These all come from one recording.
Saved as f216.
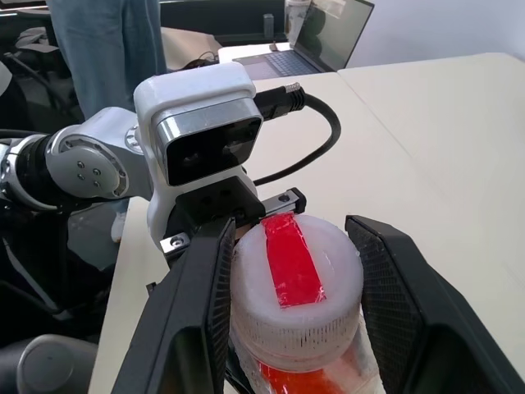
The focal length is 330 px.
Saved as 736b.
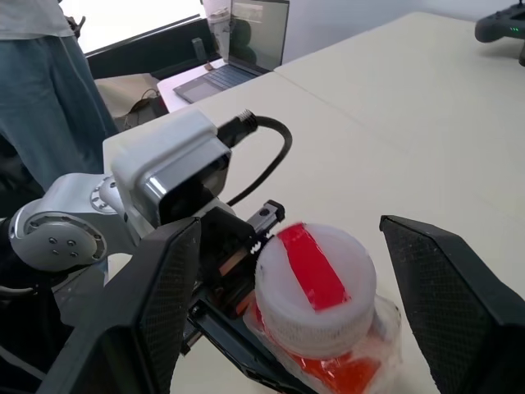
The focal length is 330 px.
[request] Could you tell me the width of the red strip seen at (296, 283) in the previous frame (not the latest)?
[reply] 0.5 in
